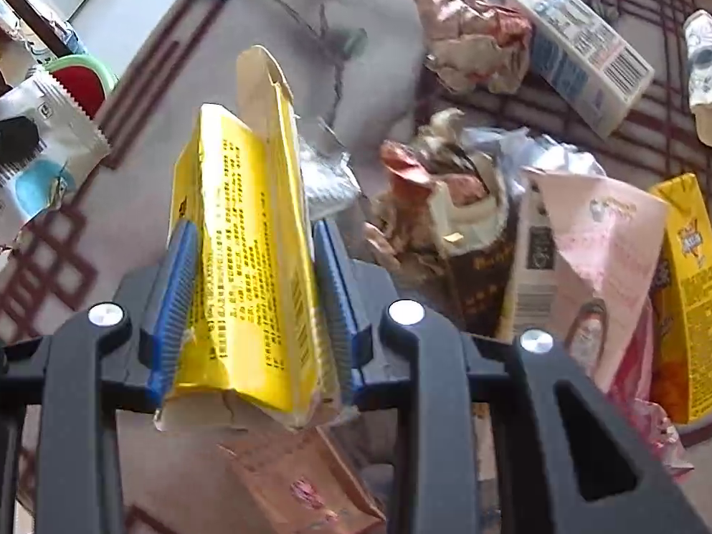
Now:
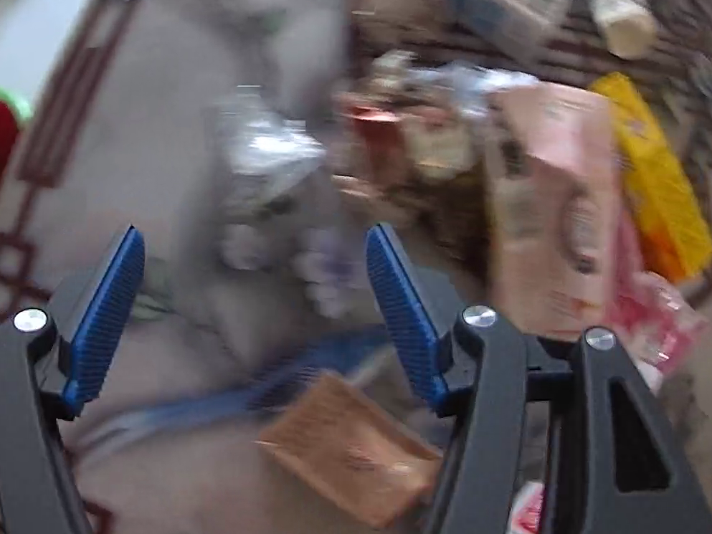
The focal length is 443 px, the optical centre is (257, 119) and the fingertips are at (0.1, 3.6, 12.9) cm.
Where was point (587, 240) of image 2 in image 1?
[589, 359]
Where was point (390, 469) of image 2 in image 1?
[329, 511]
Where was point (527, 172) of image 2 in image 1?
[552, 266]
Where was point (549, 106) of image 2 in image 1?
[593, 202]
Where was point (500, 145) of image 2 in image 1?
[530, 230]
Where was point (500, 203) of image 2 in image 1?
[516, 292]
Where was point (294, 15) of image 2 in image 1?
[372, 41]
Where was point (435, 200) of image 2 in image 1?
[447, 273]
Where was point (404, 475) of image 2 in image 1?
[339, 520]
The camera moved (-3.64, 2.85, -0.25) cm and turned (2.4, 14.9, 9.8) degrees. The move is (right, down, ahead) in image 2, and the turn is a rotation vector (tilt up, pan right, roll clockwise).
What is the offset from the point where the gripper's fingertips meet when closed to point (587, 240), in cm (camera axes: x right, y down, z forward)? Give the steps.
In image 1: (589, 359)
Lens distortion: too large to triangulate
Estimated depth: about 16.4 cm
Right of the camera: about 16.0 cm
Down from the camera: about 5.8 cm
Offset = (right, down, depth) - fingertips = (16.0, 5.8, 16.4) - (0.1, 3.6, 12.9) = (15.9, 2.2, 3.5) cm
Between the fingers? no
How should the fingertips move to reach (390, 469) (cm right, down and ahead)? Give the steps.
In image 1: (329, 511)
Lens distortion: too large to triangulate
Estimated depth: about 16.1 cm
Right of the camera: about 6.6 cm
Down from the camera: about 17.5 cm
Offset = (right, down, depth) - fingertips = (6.6, 17.5, 16.1) - (0.1, 3.6, 12.9) = (6.5, 13.9, 3.2) cm
Between the fingers? no
